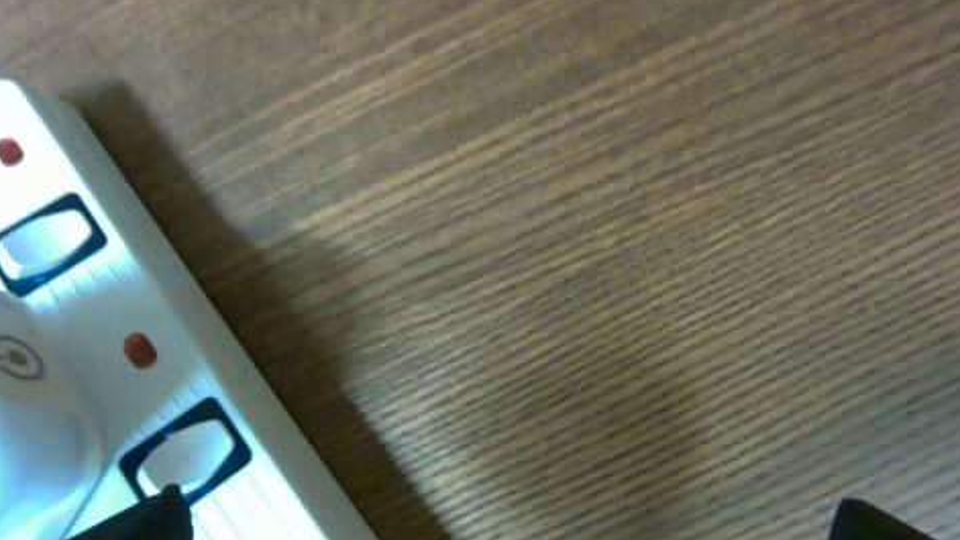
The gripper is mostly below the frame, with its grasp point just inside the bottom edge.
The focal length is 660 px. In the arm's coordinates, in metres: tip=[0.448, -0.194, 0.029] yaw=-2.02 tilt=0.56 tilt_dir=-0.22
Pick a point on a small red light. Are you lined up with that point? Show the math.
Small red light: at (7, 147)
Going straight down, the gripper lands at: (536, 482)
Error right in the picture ≈ -0.110 m
Error up in the picture ≈ 0.069 m
Picture right, in the arm's axes = (cos(yaw), sin(yaw)) = (cos(-2.02), sin(-2.02)) = (-0.434, -0.901)
Picture up, in the arm's axes = (-sin(yaw), cos(yaw)) = (0.901, -0.434)
Move = error right × picture right + error up × picture up = -0.110 × (-0.434, -0.901) + 0.069 × (0.901, -0.434) = (0.110, 0.069) m
New position = tip + move = (0.448, -0.194) + (0.110, 0.069) = (0.558, -0.125) m
Distance to move = √(0.110² + 0.069²) = 0.130 m
Lined up (within 0.02 m)? 0.130 ≥ 0.02, so no
